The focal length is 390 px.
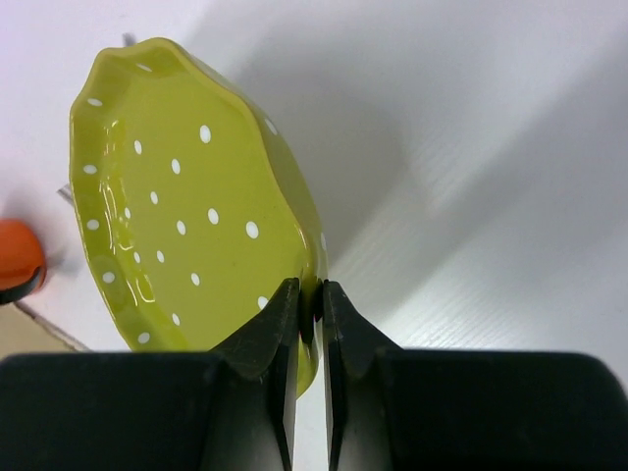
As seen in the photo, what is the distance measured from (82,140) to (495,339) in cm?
26.7

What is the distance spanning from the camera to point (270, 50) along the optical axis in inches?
10.16

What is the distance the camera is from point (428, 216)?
23.7 cm

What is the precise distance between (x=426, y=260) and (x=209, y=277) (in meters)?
0.132

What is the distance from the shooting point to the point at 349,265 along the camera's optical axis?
261 mm

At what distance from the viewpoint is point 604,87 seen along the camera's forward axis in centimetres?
19.4

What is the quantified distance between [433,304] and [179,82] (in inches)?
7.52

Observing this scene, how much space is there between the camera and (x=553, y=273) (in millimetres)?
216

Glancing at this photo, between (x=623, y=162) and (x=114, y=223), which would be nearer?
(x=623, y=162)

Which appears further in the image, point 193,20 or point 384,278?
point 193,20

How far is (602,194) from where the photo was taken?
7.93 inches

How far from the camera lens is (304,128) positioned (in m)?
0.258

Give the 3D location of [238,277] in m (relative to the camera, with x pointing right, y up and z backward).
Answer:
(-0.033, -0.020, -0.181)

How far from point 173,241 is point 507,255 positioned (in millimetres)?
189

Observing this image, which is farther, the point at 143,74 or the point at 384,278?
the point at 384,278

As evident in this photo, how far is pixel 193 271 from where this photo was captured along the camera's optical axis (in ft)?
0.666

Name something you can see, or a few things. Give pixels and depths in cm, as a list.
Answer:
- orange blob [18,257]: 35.5 cm
- plate [185,196]: 18.8 cm

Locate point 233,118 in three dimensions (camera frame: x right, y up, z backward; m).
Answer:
(-0.031, 0.046, -0.153)
